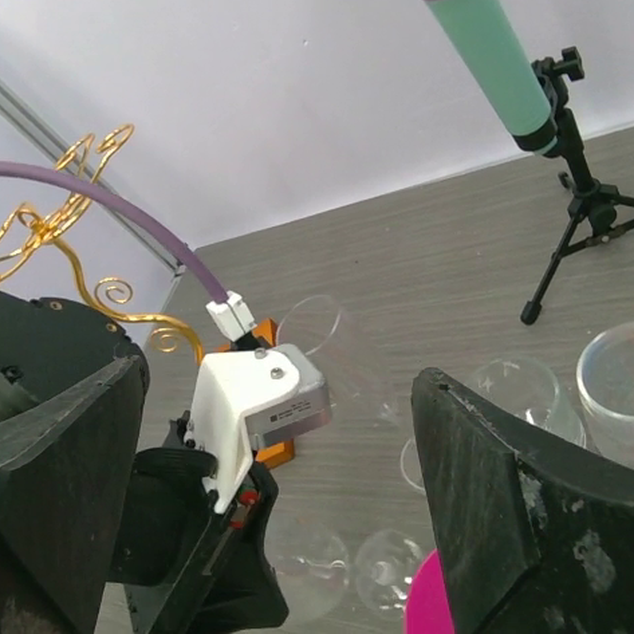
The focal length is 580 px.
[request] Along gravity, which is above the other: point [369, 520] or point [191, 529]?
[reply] Point [191, 529].
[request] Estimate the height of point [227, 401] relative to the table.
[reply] ~0.307 metres.
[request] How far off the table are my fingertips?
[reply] ~0.360 metres.
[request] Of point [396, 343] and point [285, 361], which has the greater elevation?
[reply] Point [285, 361].
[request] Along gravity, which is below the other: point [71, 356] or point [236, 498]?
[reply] Point [236, 498].
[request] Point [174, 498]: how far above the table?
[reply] ~0.281 metres.
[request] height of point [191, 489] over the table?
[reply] ~0.278 metres.
